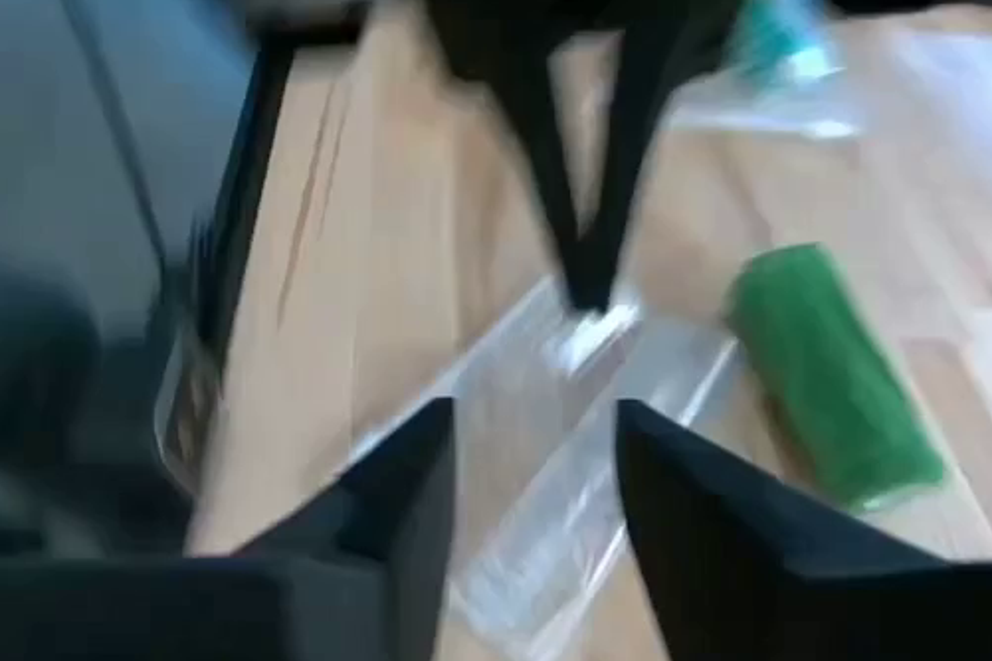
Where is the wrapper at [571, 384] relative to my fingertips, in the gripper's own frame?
Right by 1.2 in / down by 2.8 in / forward by 6.2 in.

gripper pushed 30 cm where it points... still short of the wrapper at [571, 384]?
No.

